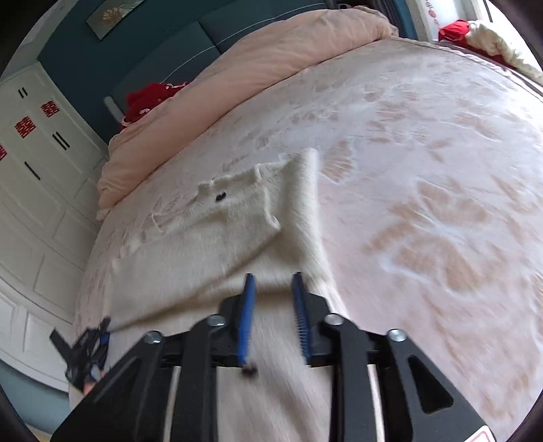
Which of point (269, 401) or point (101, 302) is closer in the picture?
point (269, 401)

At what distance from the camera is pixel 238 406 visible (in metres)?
0.153

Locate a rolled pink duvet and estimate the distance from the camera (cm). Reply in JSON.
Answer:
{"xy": [238, 67], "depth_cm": 61.5}

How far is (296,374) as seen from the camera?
15.5 centimetres

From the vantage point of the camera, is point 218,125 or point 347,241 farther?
point 218,125

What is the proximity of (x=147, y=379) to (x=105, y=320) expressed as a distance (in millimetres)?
459

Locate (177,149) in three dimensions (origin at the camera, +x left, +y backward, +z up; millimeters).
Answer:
(356, -694, 299)

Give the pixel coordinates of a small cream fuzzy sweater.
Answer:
[217, 245]

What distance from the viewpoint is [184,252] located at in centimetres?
32.1

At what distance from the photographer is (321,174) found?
0.281 meters

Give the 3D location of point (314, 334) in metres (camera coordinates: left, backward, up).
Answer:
(-0.016, -0.074, -0.041)

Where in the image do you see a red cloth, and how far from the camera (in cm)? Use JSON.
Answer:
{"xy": [149, 98], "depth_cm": 86.1}

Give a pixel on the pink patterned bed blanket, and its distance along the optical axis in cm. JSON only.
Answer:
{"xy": [424, 170], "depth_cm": 20.5}

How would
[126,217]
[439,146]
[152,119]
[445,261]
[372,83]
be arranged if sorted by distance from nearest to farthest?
[445,261] → [439,146] → [372,83] → [126,217] → [152,119]

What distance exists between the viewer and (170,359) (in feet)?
0.199

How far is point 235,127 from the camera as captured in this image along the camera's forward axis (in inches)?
21.40

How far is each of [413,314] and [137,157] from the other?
36.52 inches

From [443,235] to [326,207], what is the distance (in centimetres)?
14.0

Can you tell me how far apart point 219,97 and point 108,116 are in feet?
5.057

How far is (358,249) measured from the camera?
0.198m

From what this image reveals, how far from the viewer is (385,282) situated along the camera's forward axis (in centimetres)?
16.7
